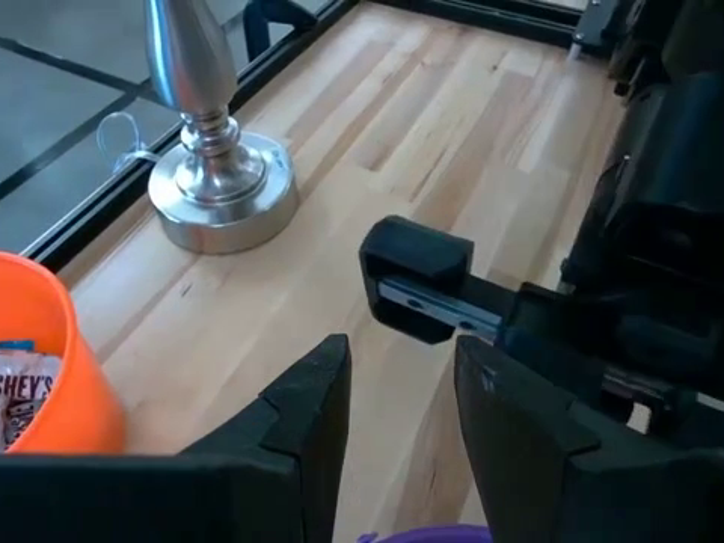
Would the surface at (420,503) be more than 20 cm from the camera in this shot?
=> Yes.
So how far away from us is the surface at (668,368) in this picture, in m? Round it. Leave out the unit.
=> 0.13
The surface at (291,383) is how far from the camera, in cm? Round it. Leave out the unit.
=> 8
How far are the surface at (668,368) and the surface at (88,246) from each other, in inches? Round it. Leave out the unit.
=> 17
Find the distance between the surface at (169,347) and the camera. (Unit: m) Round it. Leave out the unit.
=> 0.36
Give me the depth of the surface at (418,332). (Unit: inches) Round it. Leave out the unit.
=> 8
